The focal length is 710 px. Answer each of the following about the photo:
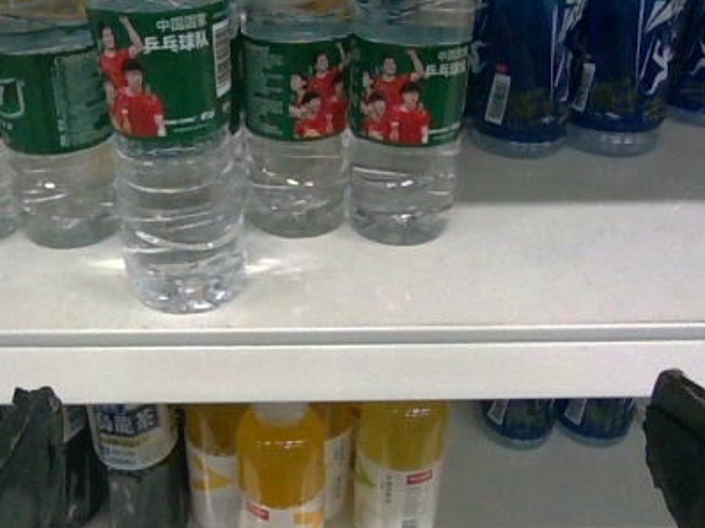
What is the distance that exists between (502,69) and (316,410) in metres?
0.281

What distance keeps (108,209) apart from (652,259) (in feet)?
1.038

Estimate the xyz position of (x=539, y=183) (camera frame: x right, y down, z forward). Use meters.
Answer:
(0.130, -0.057, 0.509)

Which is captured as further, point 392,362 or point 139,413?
point 139,413

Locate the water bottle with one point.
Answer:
(169,71)

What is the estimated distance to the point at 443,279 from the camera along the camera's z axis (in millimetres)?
395

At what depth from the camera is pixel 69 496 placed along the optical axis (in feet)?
1.840

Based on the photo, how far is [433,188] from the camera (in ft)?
1.337

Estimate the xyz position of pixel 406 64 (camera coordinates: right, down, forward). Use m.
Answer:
(0.027, -0.103, 0.367)

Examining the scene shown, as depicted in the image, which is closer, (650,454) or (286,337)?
(650,454)

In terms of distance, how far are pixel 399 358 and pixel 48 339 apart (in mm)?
172

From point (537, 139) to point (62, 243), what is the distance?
13.58 inches

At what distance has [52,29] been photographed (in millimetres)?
341

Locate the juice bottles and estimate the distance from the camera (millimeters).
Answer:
(282, 495), 490 millimeters

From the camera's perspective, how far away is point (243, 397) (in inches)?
13.62

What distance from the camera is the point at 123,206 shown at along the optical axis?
33.4cm

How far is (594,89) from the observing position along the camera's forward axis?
0.541 meters

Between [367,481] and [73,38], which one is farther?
[367,481]

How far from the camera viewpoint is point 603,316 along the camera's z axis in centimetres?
37.2
